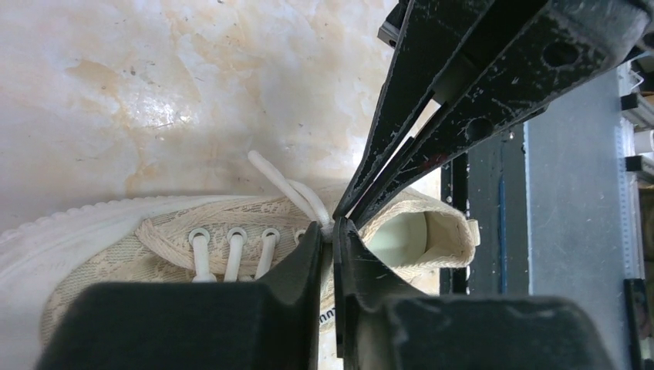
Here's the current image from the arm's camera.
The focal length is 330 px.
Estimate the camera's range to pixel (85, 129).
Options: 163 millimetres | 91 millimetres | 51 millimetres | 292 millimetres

163 millimetres

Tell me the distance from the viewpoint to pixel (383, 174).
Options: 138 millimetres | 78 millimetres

138 millimetres

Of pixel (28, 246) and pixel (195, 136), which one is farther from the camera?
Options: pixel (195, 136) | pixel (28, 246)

pixel (195, 136)

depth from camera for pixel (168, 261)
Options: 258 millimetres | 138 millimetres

138 millimetres

